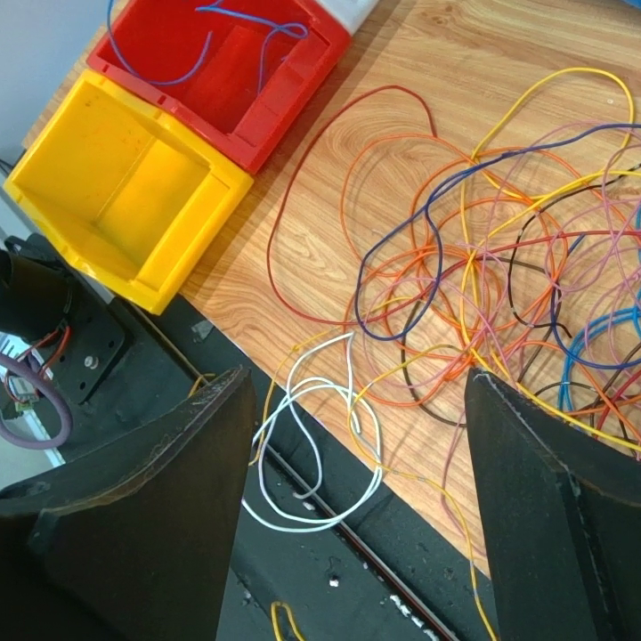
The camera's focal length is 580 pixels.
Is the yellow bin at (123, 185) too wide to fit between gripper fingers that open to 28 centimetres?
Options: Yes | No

No

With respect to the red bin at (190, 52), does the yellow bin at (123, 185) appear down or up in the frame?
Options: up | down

down

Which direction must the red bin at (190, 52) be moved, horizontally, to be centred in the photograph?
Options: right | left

right

